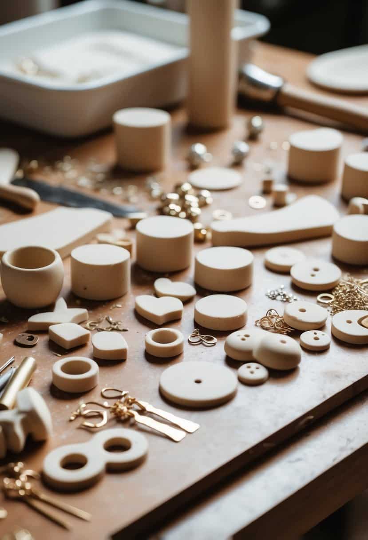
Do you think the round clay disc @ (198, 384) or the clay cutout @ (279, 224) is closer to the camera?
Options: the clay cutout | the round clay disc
the round clay disc
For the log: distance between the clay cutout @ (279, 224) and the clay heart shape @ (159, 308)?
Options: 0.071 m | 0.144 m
0.144 m
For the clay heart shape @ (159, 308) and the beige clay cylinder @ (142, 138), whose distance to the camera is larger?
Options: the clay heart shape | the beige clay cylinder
the beige clay cylinder
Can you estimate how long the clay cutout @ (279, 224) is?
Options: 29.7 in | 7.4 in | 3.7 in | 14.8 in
3.7 in
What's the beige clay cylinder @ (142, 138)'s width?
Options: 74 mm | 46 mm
46 mm
